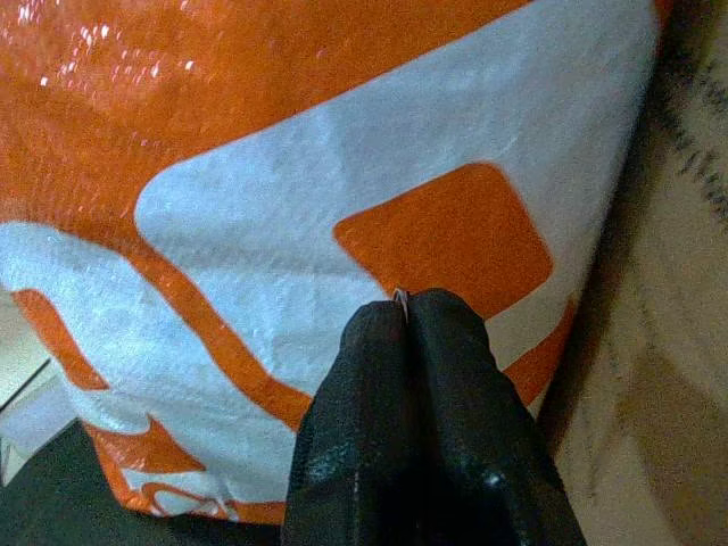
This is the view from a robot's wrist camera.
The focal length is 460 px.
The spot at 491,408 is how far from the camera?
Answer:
I'd estimate 0.062 m.
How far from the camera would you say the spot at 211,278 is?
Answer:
Its depth is about 0.152 m.
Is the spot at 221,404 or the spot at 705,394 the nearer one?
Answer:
The spot at 705,394 sits closer.
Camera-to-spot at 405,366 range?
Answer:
I'd say 0.074 m.
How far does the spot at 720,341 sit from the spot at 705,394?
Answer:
My estimate is 0.013 m.
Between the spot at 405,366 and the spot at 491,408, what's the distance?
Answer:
Close to 0.016 m.
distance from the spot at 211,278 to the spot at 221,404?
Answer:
Roughly 0.069 m.
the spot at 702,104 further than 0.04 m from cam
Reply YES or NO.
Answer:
YES
